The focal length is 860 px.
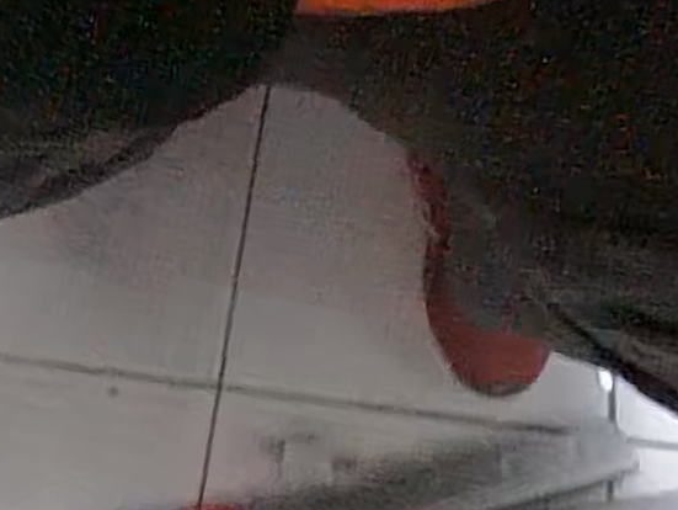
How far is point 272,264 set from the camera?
2.269 ft

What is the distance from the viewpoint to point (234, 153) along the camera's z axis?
2.301 ft

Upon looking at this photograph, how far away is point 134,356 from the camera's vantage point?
666 mm

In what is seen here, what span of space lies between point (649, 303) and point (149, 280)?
0.42 meters

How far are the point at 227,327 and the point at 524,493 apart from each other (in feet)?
0.83

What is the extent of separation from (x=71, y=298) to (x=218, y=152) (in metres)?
0.17

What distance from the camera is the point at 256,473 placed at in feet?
2.07

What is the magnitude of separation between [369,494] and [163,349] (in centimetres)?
19.4

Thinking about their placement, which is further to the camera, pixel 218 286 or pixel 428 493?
pixel 218 286

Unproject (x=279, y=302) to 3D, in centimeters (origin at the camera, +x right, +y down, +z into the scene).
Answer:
(-4.7, 3.8, 68.3)

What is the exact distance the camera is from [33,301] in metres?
0.66

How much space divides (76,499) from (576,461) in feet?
1.21

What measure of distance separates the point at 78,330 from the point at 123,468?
0.11m

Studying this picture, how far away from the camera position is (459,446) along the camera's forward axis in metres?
0.63

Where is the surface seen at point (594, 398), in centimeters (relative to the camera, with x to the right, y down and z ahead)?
(19.3, 10.8, 66.0)

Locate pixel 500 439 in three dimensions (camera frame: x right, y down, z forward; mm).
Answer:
(117, 133, 633)

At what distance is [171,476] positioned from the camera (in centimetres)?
63.9

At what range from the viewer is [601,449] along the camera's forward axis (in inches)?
25.30

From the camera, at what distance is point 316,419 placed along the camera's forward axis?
64.8cm
